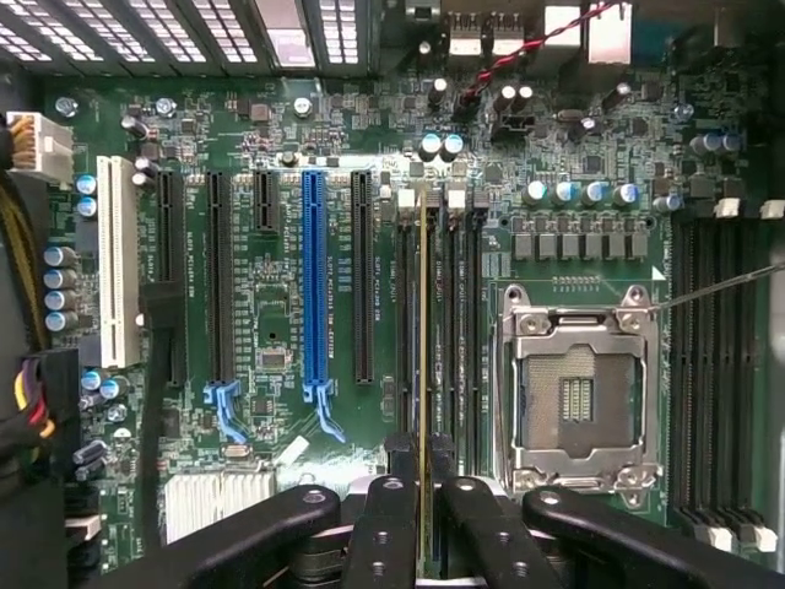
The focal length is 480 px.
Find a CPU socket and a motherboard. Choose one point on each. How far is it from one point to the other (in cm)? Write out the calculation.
CPU socket: at (577, 368), depth ≈ 21.6 cm
Motherboard: at (252, 227), depth ≈ 21.1 cm
Difference in the image plane ≈ 15.7 cm
Depth difference = 21.6 − 21.1 = 0.5 cm
Distance = √(difference in the image plane² + depth difference²) = √(15.7² + 0.5²) = 15.7 cm
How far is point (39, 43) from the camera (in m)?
0.181
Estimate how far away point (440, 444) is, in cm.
14.3
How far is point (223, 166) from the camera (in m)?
0.210
